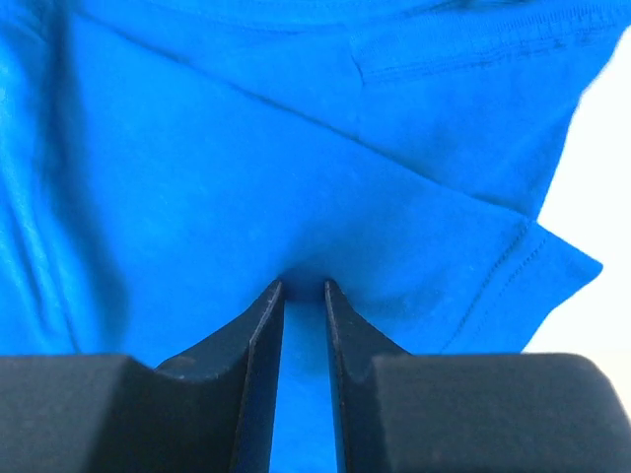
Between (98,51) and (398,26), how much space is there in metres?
0.097

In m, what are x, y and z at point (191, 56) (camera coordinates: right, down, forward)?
(-0.041, -0.059, 0.124)

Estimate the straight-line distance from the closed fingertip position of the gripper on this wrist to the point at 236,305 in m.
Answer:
0.027

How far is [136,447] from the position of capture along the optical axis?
0.137 ft

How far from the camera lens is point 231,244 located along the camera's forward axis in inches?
5.63

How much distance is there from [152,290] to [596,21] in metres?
0.174

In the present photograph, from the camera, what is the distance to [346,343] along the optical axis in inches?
3.43

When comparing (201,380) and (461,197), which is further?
(461,197)

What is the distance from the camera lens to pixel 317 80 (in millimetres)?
124

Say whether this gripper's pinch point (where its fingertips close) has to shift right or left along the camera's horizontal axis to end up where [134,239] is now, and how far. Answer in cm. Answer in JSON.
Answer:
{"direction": "left", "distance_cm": 6.3}

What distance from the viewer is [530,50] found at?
11.8 centimetres

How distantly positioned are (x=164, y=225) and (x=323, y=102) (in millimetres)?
72

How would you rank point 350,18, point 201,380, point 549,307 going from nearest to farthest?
1. point 201,380
2. point 350,18
3. point 549,307

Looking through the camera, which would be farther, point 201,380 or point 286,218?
point 286,218

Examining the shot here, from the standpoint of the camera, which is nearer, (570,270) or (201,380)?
(201,380)

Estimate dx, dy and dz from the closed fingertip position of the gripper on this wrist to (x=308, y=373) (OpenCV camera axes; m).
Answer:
(0.002, 0.036, 0.010)

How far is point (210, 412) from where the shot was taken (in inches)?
2.25

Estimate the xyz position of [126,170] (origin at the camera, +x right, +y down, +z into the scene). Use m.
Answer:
(-0.068, -0.024, 0.136)

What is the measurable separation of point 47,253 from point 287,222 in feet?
0.293

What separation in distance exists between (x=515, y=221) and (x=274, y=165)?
0.281ft

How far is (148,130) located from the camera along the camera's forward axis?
131 mm

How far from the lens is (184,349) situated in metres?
0.160

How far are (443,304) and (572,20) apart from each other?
3.89 inches

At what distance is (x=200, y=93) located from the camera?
125 mm

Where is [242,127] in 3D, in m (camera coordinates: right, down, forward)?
(-0.025, -0.037, 0.129)

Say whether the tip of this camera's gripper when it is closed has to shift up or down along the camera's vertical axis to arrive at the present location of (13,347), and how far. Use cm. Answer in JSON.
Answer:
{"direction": "down", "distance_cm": 2.4}

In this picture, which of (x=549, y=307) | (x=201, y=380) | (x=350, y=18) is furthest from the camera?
(x=549, y=307)
